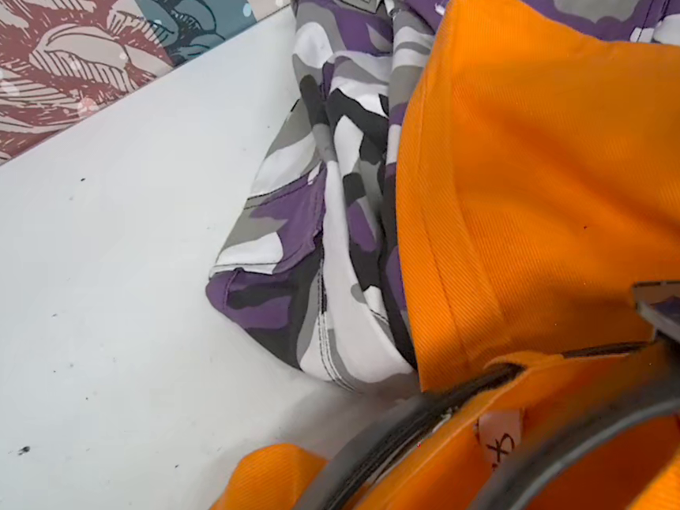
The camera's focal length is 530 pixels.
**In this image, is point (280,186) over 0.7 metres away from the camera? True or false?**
False.

